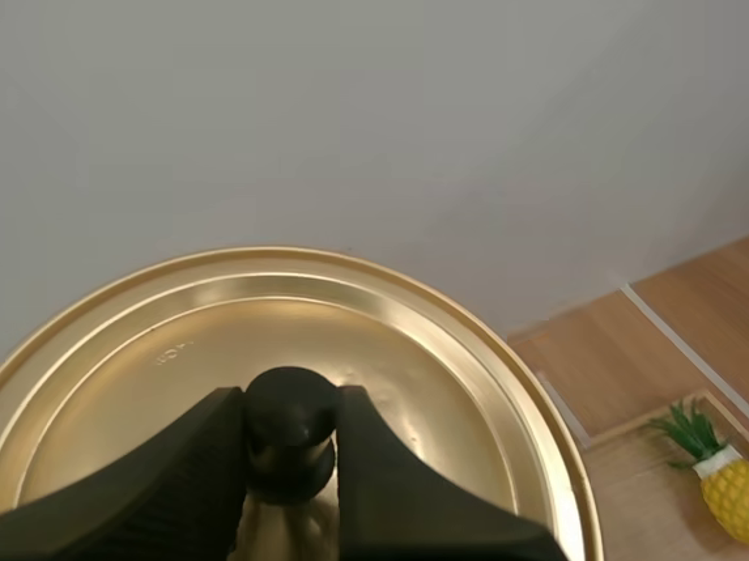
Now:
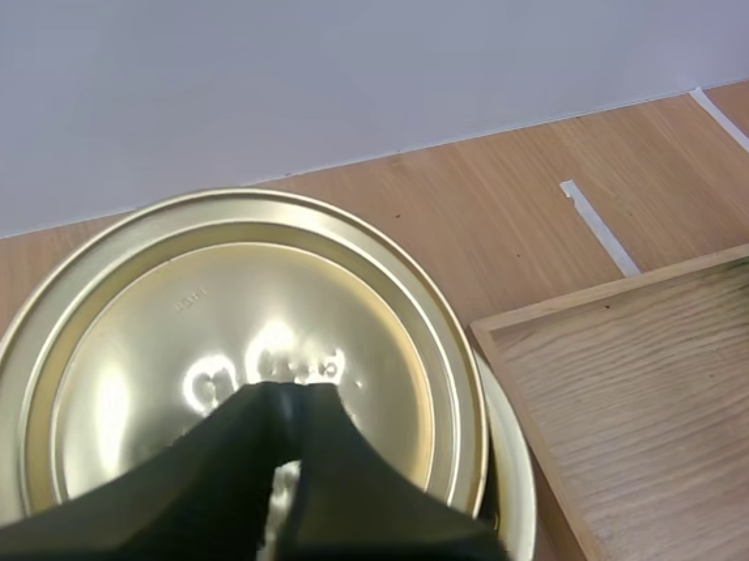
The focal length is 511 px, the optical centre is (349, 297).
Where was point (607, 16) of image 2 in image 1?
[539, 281]
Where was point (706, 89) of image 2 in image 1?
[632, 283]
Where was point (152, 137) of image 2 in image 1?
hidden
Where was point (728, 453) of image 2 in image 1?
[640, 555]
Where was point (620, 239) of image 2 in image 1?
[573, 412]
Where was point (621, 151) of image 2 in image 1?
[573, 343]
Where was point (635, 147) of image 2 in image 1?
[583, 338]
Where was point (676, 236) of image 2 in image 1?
[611, 404]
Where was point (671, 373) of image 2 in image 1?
[604, 505]
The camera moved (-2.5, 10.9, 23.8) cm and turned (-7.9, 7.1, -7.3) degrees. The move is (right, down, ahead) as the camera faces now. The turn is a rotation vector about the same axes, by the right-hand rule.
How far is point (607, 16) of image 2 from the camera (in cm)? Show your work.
Same point in image 1: (539, 281)
Lens distortion: small
With the camera's turn undone = (539, 281) rotated by (7.9, -7.1, 7.3) degrees = (476, 232)
Shift in y = 232 - 16 = 216 px
Pixels from centre = 232 - 297 = -65 px
Depth = (focal length × move down - pixels from centre × move ahead) / shift = (511 × 10.9 - (-65) × 23.8) / 216 = (5569.9 - (-1547)) / 216 = 7116.9 / 216 = 32.9 cm
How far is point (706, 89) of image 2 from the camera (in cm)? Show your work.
Same point in image 1: (632, 283)
Lens distortion: small
With the camera's turn undone = (632, 283) rotated by (7.9, -7.1, 7.3) degrees = (560, 245)
Shift in y = 245 - 89 = 156 px
Pixels from centre = 245 - 297 = -52 px
Depth = (focal length × move down - pixels from centre × move ahead) / shift = (511 × 10.9 - (-52) × 23.8) / 156 = (5569.9 - (-1237.6)) / 156 = 6807.5 / 156 = 43.6 cm
